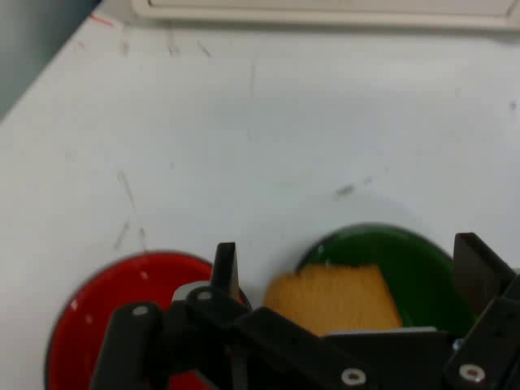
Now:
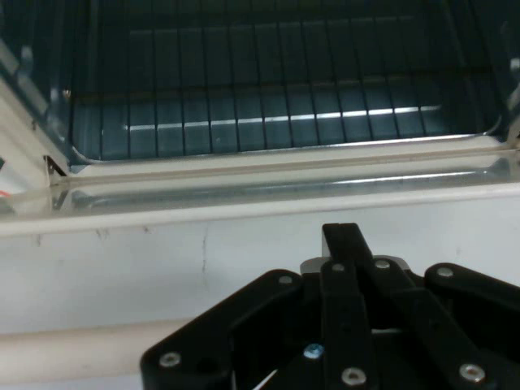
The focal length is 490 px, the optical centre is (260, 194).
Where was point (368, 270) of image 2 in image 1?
on the gripper
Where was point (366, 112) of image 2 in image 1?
out of view
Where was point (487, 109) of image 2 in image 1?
out of view
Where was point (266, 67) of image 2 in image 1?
out of view
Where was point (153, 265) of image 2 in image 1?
[217, 84]
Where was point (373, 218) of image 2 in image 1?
[395, 69]
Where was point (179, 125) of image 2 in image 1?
out of view
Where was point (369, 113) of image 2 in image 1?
out of view
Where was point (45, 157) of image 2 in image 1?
out of view
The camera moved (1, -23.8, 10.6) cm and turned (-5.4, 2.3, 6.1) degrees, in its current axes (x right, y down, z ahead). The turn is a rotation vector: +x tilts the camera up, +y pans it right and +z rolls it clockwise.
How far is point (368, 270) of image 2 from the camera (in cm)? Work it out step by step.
In image 1: it moves with the camera, so can't triangulate
Depth ≈ 14.5 cm
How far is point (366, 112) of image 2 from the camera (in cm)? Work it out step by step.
In image 1: out of view, so can't triangulate
Depth ≈ 48.5 cm
